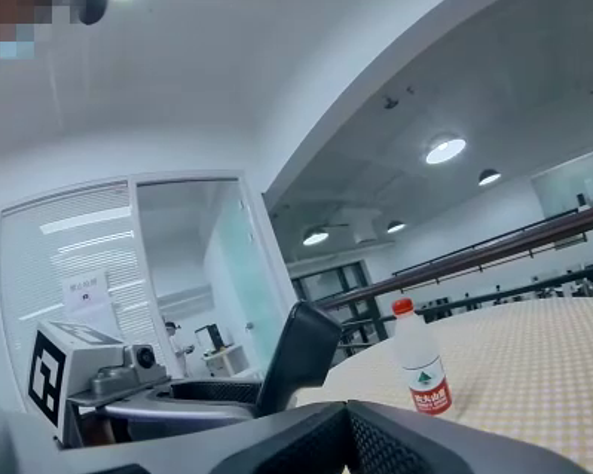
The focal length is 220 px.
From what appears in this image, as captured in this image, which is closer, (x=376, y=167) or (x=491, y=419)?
(x=491, y=419)

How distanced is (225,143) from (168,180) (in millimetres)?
683

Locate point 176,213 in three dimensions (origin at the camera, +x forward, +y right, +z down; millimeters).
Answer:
(1906, -1017, -227)

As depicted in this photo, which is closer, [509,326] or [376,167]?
[509,326]

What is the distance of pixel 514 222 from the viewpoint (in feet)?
13.28

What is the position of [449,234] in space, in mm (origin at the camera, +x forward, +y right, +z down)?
(5378, 4183, -259)

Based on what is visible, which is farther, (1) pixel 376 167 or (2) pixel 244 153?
(1) pixel 376 167

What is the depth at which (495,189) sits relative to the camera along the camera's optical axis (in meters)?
4.46

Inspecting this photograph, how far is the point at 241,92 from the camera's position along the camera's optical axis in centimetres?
259.5

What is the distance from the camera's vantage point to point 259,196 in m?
2.19

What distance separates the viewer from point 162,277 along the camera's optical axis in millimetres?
1638

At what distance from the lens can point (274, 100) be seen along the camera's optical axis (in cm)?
208.2

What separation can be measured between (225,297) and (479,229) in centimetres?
609.3

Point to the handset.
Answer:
(295, 346)

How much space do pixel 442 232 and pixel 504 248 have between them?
5816 millimetres

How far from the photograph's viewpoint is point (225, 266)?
2.11 m

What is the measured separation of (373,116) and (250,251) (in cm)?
257.5

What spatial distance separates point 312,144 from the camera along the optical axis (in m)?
1.76
